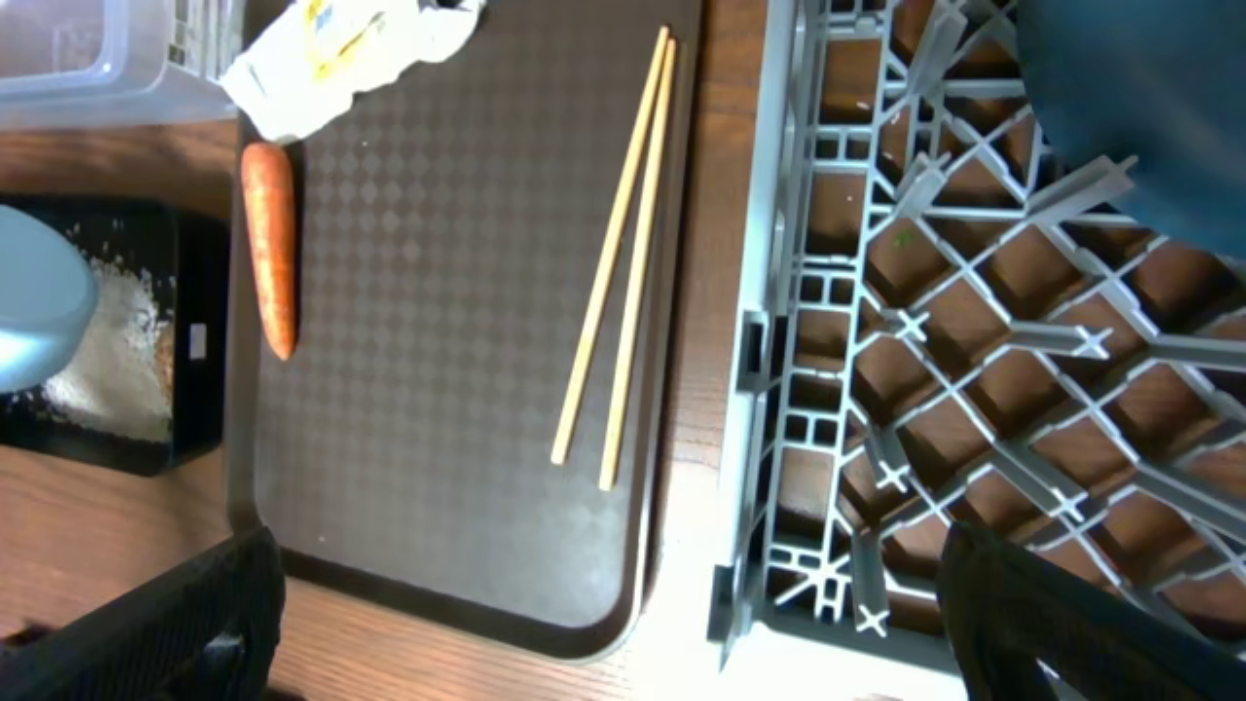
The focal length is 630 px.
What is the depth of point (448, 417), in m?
0.383
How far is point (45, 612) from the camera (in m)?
0.526
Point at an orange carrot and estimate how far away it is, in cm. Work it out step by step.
Pixel: (265, 164)
Edge pixels: (263, 144), (285, 359)
Apparent size = sqrt((285 - 263)^2 + (359 - 144)^2) = 216 px
Real size: about 13.6 cm
Depth = focal length * real size / apparent size = 630 * 13.6 / 216 = 39.7 cm
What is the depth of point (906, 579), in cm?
8.4
